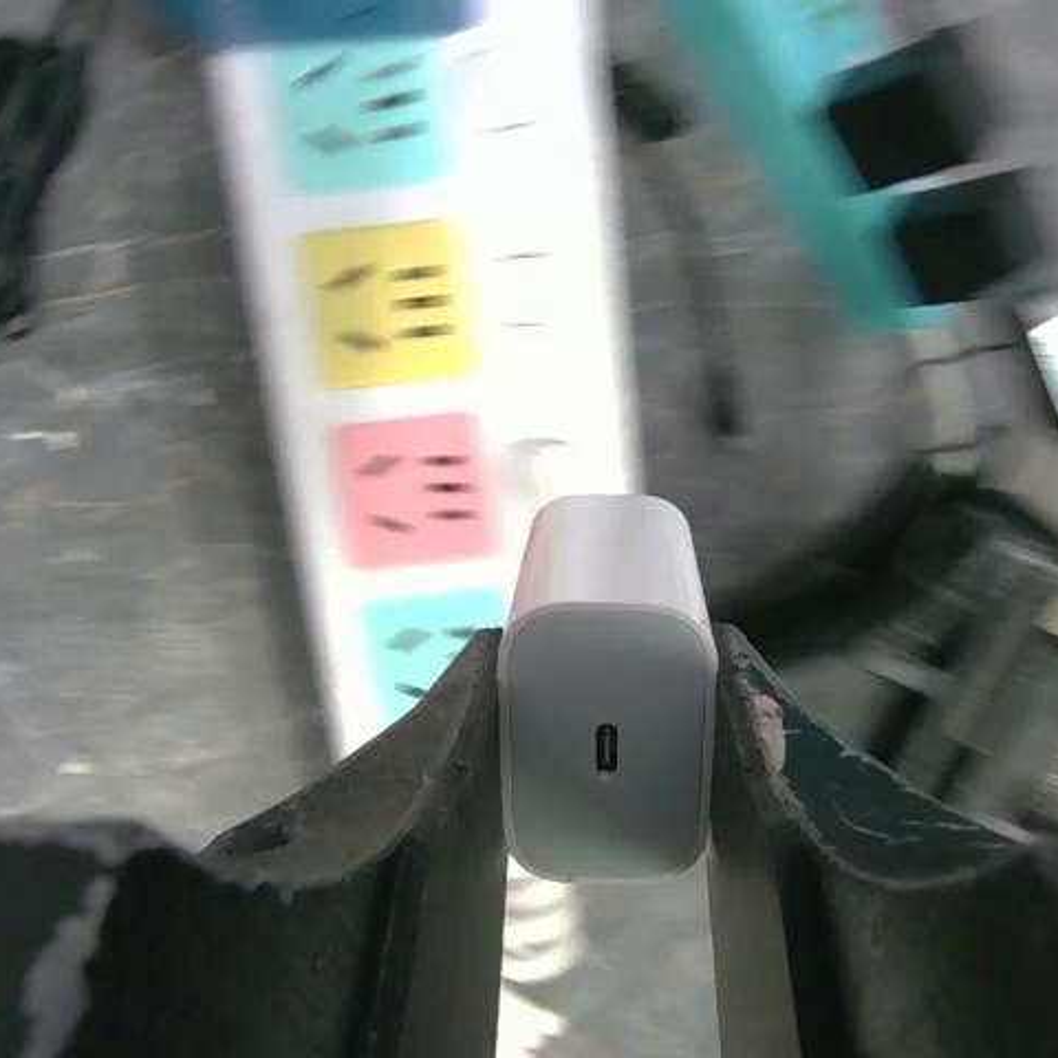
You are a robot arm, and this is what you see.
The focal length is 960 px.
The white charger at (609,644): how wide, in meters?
0.027 m
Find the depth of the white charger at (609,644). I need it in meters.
0.118 m
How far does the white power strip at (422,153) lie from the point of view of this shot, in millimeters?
217 mm
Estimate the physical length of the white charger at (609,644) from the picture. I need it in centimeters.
5.8 cm
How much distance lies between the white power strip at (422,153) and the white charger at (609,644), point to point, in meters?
0.148 m
